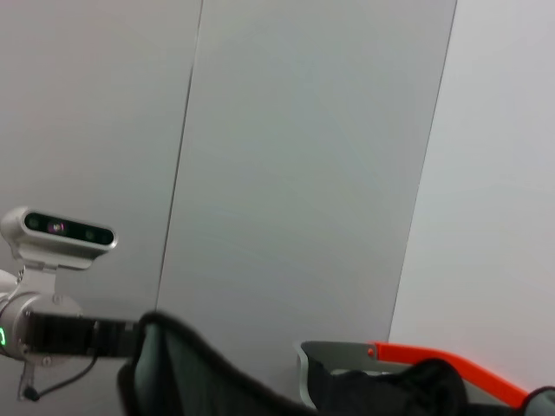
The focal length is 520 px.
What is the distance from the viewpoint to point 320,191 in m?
0.806

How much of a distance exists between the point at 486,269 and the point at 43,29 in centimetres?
65.1

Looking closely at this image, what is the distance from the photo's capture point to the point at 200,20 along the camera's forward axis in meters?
0.718

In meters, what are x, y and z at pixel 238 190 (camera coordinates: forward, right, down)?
(0.765, -0.065, -0.029)

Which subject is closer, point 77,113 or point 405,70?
point 77,113

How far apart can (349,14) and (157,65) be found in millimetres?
295

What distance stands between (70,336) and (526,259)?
53.2cm

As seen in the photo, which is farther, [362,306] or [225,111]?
[362,306]

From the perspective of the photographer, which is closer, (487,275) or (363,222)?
(487,275)

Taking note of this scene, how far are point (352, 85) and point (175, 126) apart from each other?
0.901ft

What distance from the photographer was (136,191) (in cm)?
72.1

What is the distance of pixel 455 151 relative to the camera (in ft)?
2.608

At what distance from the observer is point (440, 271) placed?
791mm

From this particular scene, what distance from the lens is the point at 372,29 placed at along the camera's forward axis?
2.622 ft

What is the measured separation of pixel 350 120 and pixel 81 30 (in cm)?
39.4

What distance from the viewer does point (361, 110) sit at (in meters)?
0.810

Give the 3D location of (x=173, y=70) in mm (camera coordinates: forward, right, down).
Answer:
(716, -148, -189)

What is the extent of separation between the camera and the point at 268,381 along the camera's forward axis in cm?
82.2

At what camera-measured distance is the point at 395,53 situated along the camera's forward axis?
2.680 ft

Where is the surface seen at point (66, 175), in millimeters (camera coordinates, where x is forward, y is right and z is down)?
(691, -283, -45)

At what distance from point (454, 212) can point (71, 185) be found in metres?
0.539
